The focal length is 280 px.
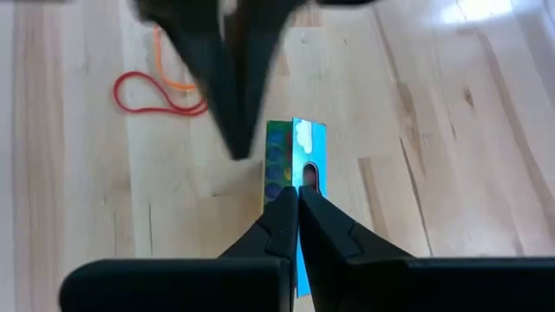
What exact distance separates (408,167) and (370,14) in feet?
0.50

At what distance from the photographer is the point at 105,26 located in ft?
0.75

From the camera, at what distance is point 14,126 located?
20.0 cm

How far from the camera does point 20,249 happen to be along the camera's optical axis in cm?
18.4

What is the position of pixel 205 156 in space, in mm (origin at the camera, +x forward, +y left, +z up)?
(216, 54, -1)

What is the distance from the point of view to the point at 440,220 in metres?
0.23

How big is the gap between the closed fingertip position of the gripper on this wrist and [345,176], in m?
0.13

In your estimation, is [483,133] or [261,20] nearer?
[261,20]

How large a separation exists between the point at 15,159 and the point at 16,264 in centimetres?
7.1

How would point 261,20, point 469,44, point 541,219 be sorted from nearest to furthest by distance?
point 261,20, point 541,219, point 469,44

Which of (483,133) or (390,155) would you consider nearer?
(390,155)

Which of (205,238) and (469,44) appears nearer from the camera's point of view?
(205,238)

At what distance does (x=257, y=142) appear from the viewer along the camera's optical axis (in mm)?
226

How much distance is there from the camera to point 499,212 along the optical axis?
245mm

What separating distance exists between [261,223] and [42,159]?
20.4cm

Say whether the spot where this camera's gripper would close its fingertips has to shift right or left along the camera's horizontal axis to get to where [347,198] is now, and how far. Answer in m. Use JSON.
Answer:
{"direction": "right", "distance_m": 0.047}

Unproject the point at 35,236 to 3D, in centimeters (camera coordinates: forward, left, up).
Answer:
(18.7, 16.0, -5.4)

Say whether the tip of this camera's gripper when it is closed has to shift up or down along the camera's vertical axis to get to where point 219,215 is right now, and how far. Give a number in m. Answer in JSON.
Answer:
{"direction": "down", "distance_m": 0.026}

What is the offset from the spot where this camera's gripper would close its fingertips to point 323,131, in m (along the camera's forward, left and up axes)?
(0.019, -0.011, 0.029)

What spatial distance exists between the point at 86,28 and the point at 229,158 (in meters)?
0.16

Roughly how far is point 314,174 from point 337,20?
0.661 ft

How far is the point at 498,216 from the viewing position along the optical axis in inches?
9.60

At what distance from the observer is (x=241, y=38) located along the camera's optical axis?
0.353 feet

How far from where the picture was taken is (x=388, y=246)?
6.4 centimetres

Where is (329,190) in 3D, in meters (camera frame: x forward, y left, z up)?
(0.226, -0.043, -0.028)

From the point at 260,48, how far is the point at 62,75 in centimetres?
18.9

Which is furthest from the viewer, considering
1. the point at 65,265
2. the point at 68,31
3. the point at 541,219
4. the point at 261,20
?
the point at 541,219
